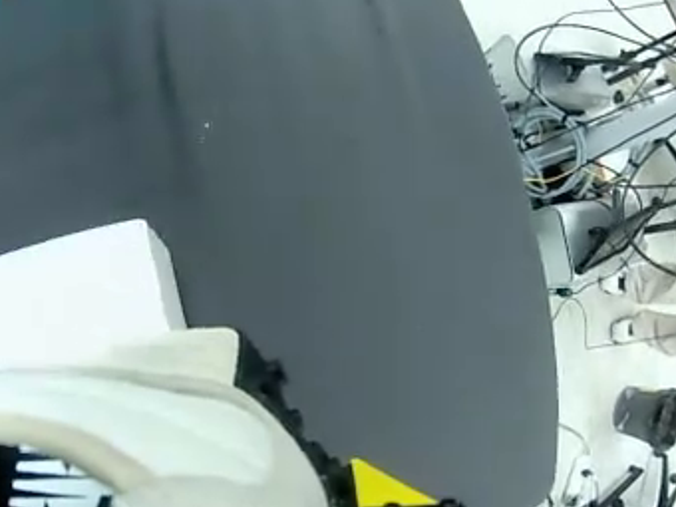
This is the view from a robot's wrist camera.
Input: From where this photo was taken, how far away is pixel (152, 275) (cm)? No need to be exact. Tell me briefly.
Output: Pixel (152, 275) sits 22 centimeters from the camera.
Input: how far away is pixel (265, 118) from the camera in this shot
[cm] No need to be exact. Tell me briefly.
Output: Pixel (265, 118) sits 40 centimeters from the camera.
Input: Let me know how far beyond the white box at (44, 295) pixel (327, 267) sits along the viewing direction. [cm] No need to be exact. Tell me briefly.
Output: Pixel (327, 267) sits deeper in the scene than the white box at (44, 295), by 19 centimeters.
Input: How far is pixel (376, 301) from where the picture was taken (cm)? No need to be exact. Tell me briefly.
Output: The camera is separated from pixel (376, 301) by 40 centimeters.
